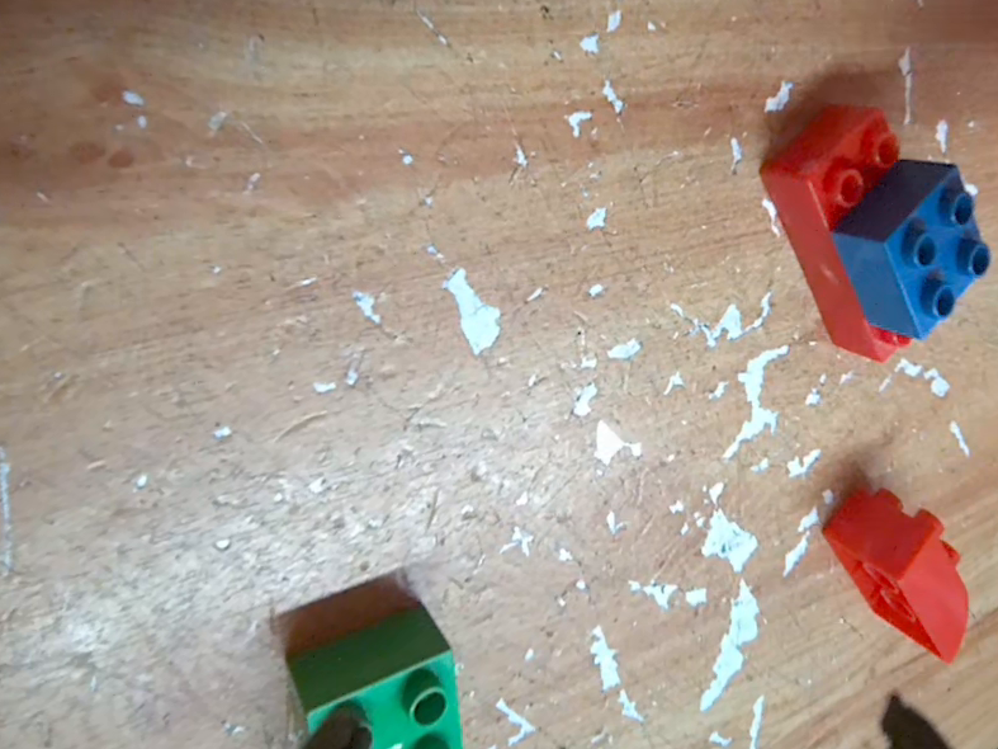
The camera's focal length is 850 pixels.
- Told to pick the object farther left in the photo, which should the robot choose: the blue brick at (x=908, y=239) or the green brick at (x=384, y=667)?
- the green brick
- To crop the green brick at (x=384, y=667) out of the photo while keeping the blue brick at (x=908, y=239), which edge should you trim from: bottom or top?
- bottom
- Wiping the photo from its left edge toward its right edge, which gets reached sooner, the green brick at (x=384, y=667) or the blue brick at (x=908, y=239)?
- the green brick
